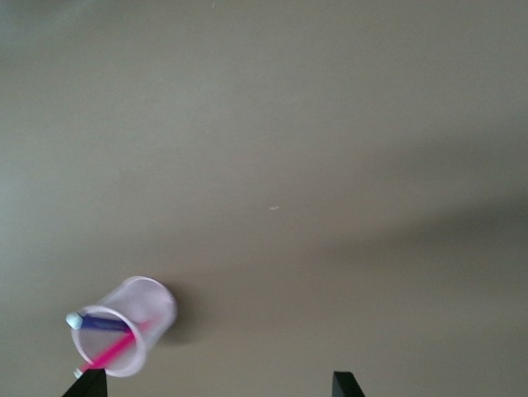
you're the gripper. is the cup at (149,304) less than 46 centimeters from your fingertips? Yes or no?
yes
